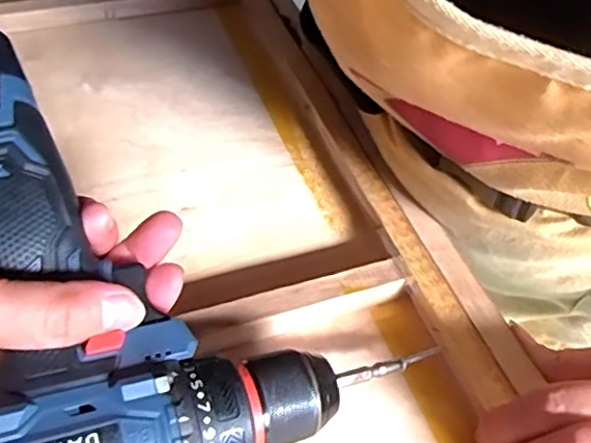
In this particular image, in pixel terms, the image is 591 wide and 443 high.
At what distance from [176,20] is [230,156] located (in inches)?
6.31

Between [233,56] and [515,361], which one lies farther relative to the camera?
[233,56]

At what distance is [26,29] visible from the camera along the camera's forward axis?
0.462 meters

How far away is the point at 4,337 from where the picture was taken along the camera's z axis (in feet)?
0.670

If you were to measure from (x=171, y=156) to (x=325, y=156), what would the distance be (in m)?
0.098

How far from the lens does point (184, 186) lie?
1.209 feet

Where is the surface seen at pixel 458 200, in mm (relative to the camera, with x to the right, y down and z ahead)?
(82, -10, 306)

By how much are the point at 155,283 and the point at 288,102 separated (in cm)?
21.0

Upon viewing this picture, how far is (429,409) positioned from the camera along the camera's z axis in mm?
283

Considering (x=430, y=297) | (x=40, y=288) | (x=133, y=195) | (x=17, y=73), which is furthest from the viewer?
(x=133, y=195)

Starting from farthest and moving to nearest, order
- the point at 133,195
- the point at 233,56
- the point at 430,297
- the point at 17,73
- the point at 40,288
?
1. the point at 233,56
2. the point at 133,195
3. the point at 430,297
4. the point at 17,73
5. the point at 40,288

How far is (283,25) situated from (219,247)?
0.693 feet

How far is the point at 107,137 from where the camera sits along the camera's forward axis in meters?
0.396

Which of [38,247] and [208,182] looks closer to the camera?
[38,247]

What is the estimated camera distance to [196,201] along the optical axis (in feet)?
1.199

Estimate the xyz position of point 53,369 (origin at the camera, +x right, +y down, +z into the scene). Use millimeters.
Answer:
(-87, 53, 218)

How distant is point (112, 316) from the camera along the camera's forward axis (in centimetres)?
22.4

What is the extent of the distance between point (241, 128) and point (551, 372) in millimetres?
243

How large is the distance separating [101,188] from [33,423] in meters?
0.184

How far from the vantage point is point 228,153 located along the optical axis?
394 millimetres

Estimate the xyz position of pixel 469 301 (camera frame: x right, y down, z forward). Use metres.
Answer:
(0.089, 0.041, 0.308)

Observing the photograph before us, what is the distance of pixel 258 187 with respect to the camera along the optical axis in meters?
0.380

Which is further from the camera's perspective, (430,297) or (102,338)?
(430,297)
